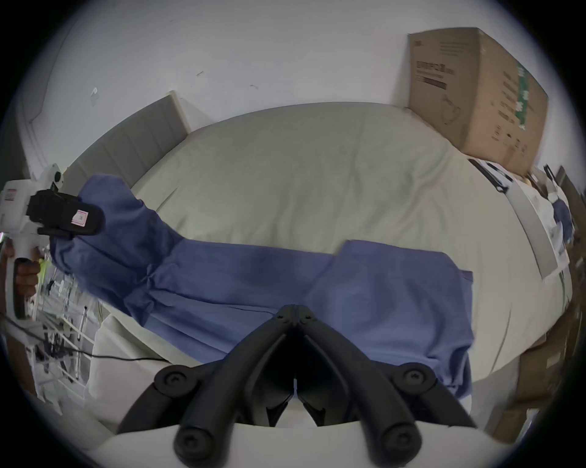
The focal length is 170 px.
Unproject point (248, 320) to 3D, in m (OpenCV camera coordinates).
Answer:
(-0.050, 0.099, 0.179)

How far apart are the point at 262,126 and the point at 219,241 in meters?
0.581

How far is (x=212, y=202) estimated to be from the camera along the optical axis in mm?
350

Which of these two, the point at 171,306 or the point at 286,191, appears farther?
the point at 286,191

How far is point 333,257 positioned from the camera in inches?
8.71

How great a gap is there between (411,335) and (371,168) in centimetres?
32.0

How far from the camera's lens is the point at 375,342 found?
0.142m

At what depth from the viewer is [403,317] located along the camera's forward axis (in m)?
0.152

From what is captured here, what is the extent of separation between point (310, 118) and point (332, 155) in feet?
1.187

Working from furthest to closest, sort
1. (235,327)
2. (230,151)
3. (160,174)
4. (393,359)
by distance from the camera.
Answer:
1. (160,174)
2. (230,151)
3. (235,327)
4. (393,359)

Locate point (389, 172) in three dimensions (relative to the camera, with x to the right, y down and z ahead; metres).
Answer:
(0.204, -0.129, 0.315)

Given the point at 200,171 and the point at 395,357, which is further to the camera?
the point at 200,171

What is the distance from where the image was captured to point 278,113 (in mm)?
745

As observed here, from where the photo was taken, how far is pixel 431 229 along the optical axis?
22.0cm

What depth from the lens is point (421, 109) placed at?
56.0 centimetres

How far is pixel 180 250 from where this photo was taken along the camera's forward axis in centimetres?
27.3

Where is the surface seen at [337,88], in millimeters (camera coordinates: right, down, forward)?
(252, -826, 732)

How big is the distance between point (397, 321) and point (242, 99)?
1255 mm

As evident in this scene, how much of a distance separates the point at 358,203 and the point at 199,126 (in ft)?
4.331

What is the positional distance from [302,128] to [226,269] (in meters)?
0.528

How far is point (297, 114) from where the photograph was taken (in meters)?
0.665

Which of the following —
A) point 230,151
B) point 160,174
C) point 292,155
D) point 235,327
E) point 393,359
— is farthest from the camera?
point 160,174

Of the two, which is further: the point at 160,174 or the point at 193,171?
the point at 160,174
